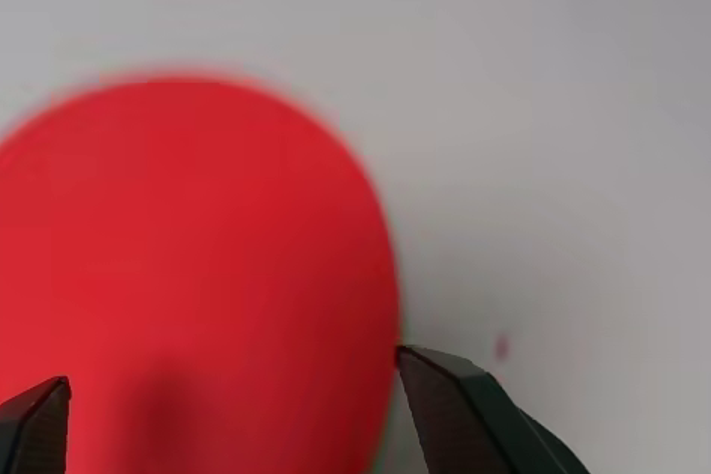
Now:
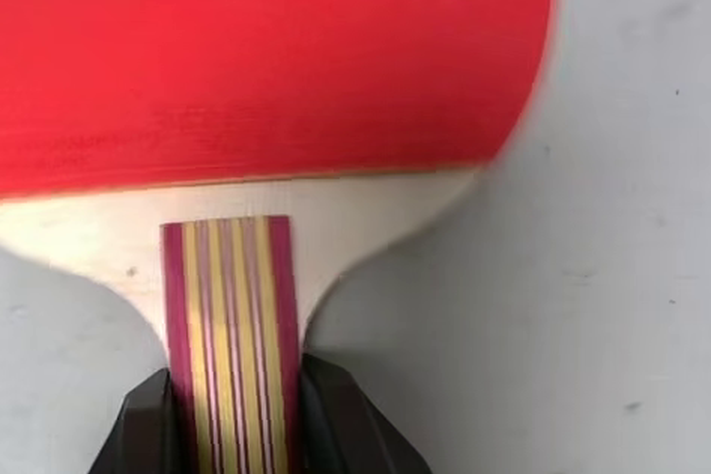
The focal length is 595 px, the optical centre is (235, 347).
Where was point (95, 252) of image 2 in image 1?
out of view
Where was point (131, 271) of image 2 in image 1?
out of view
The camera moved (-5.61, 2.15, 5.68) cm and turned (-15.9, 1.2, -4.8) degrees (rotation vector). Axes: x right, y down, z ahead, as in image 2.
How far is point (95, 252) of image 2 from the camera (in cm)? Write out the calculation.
Same point in image 1: out of view, so can't triangulate
Estimated depth ≈ 11.9 cm
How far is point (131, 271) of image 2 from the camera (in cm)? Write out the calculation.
Same point in image 1: out of view, so can't triangulate
Estimated depth ≈ 11.9 cm
